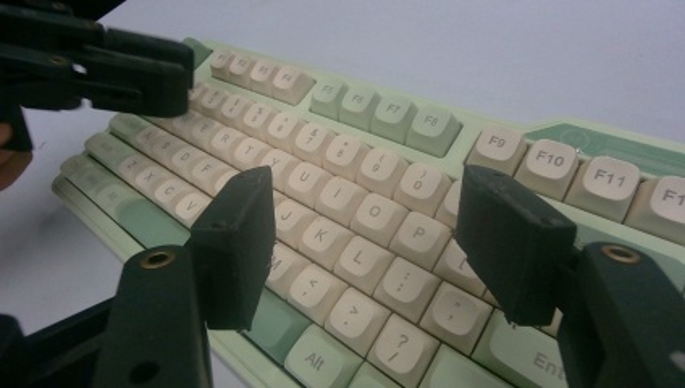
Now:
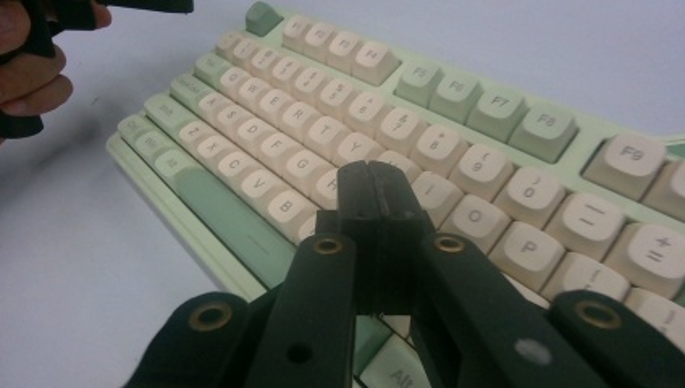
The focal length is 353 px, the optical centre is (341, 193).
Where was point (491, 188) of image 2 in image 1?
[389, 185]
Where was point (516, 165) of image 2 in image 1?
[410, 162]
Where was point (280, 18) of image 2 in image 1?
[209, 51]
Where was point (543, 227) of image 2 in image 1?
[434, 213]
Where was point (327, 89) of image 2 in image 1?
[249, 113]
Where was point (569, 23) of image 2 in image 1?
[470, 30]
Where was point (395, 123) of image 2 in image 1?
[307, 137]
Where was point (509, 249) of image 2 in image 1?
[403, 236]
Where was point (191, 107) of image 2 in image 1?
[130, 142]
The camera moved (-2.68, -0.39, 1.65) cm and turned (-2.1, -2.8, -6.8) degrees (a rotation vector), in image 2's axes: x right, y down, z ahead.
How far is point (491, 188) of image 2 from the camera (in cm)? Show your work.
In image 1: (389, 185)
Lens distortion: small
With the camera's turn undone = (389, 185) rotated by (2.1, 2.8, 6.8) degrees = (408, 179)
Disparity in x = 408 − 491 = -83 px
Pixels from centre = 408 − 341 = 67 px
Depth = (focal length × move right − pixels from centre × move ahead) ÷ disparity = (353 × (-2.68) − 67 × 1.65) ÷ (-83) = (-946.04 − 110.55) ÷ (-83) = -1056.59 ÷ (-83) = 12.7 cm
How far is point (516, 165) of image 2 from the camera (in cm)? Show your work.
In image 1: (410, 162)
Lens distortion: small
With the camera's turn undone = (410, 162) rotated by (2.1, 2.8, 6.8) degrees = (432, 158)
Disparity in x = 432 − 516 = -84 px
Pixels from centre = 432 − 341 = 91 px
Depth = (focal length × move right − pixels from centre × move ahead) ÷ disparity = (353 × (-2.68) − 91 × 1.65) ÷ (-84) = (-946.04 − 150.15) ÷ (-84) = -1096.19 ÷ (-84) = 13.0 cm
